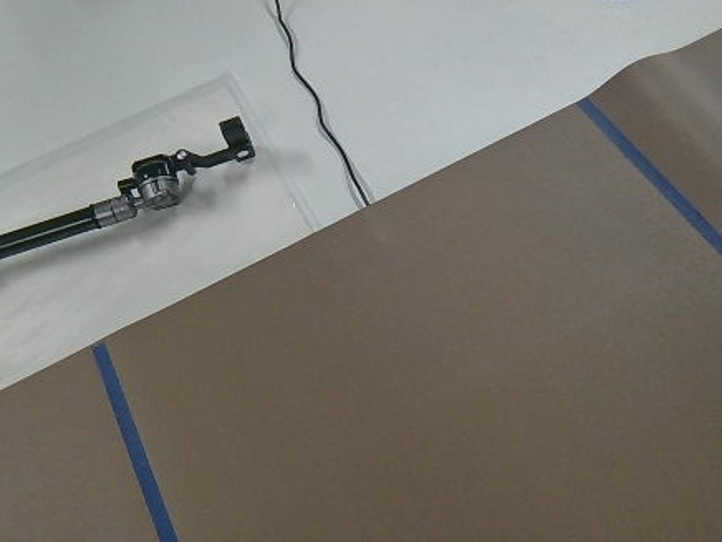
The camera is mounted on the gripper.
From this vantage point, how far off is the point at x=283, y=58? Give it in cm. 81.7 cm
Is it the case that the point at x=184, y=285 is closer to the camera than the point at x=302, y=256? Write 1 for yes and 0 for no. 0
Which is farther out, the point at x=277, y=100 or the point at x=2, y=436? the point at x=277, y=100
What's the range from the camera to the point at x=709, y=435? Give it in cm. 44.8 cm
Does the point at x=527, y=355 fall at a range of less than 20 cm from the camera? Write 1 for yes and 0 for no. 0
